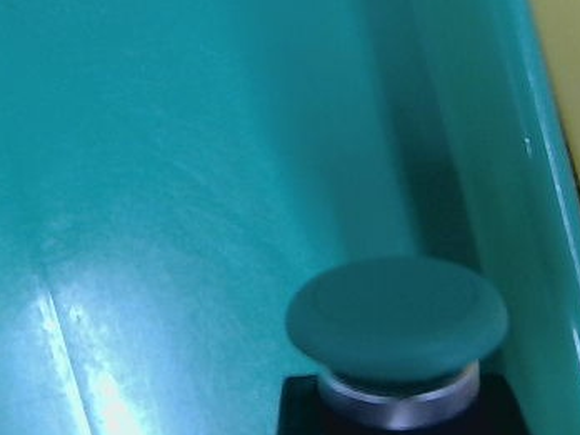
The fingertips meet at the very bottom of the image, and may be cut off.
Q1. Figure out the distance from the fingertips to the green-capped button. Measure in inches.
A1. Around 1.4 in.

